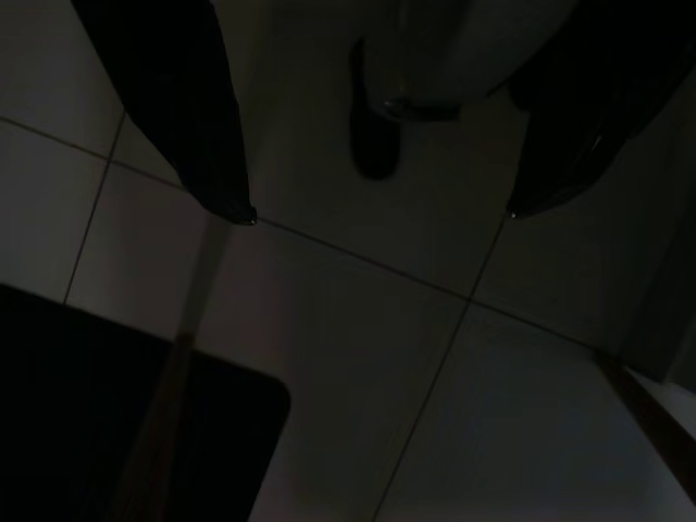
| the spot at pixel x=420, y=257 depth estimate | 68.3 centimeters |
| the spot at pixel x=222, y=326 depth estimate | 69.4 centimeters |
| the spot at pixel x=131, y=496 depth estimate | 38.1 centimeters |
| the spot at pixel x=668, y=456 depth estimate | 47.4 centimeters |
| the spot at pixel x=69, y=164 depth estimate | 65.8 centimeters |
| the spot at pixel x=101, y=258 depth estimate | 67.7 centimeters |
